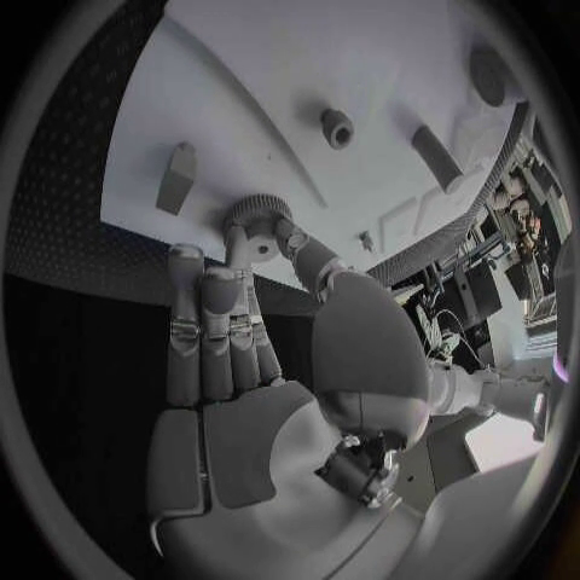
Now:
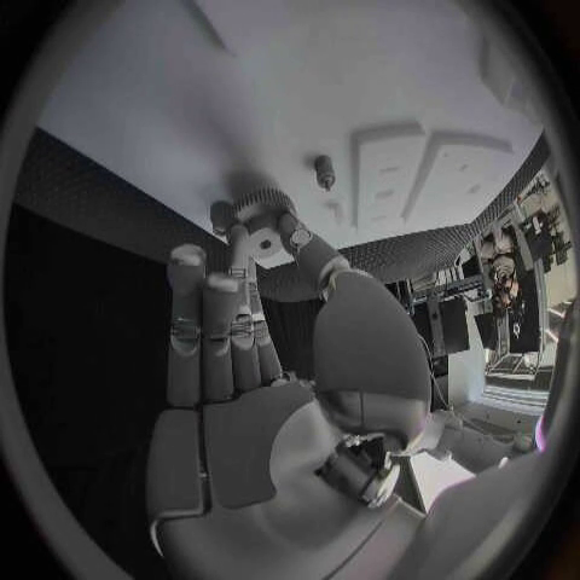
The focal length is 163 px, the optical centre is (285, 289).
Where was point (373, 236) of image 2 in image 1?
[395, 252]
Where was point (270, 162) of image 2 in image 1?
[336, 243]
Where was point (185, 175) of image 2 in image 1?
[287, 260]
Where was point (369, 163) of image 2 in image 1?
[389, 226]
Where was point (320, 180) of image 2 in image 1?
[365, 247]
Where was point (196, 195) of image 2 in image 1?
[289, 268]
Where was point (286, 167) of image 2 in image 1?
[345, 242]
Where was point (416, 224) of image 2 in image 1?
[424, 233]
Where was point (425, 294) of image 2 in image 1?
[451, 268]
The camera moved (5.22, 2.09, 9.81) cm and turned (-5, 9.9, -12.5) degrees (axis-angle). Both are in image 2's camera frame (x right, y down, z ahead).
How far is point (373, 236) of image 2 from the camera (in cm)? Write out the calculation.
Match in image 1: (395, 252)
Lens distortion: too large to triangulate
Depth ≈ 21.7 cm
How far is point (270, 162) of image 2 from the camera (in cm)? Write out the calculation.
Match in image 1: (336, 243)
Lens distortion: too large to triangulate
Depth ≈ 10.5 cm
